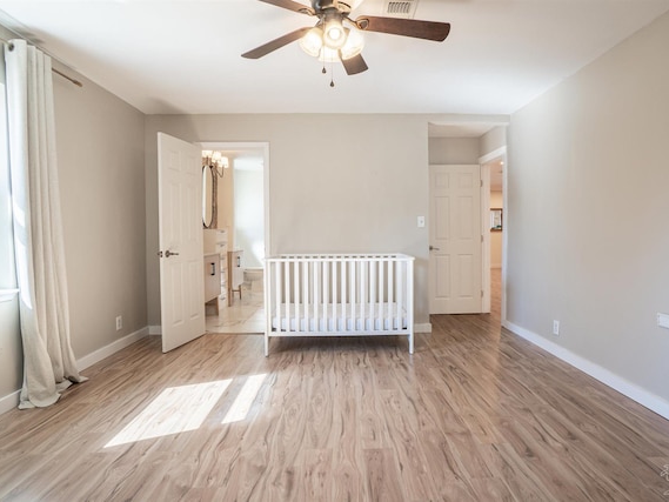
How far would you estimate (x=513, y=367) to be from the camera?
103 inches

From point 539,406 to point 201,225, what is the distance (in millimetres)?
3433

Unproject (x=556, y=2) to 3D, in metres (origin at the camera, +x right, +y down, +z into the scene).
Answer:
(1.25, -1.40, 1.82)

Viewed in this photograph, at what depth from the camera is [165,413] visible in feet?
6.78

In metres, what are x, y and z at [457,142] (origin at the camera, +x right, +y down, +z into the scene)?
(1.68, -1.46, 4.43)

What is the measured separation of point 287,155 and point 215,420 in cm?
265

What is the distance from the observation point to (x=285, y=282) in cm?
365

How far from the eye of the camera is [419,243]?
3660 millimetres

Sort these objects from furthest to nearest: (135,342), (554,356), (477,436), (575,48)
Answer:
(135,342) > (554,356) > (575,48) > (477,436)

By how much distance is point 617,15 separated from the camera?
6.25ft

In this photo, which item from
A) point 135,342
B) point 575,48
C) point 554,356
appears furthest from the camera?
point 135,342

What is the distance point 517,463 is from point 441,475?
38 centimetres

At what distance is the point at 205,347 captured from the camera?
3.30 meters

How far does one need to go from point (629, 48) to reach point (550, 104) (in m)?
0.80

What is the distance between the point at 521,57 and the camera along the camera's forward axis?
2392 millimetres

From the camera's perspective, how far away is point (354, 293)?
305 centimetres

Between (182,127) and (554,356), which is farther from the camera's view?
(182,127)

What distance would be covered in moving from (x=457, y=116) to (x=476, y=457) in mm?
3277

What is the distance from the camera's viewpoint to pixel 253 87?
2.99 metres

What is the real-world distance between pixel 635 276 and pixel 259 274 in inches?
232

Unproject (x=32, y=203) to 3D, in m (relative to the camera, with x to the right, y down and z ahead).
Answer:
(-1.90, -0.30, 2.21)

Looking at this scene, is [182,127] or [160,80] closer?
[160,80]

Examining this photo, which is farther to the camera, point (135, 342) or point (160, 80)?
point (135, 342)
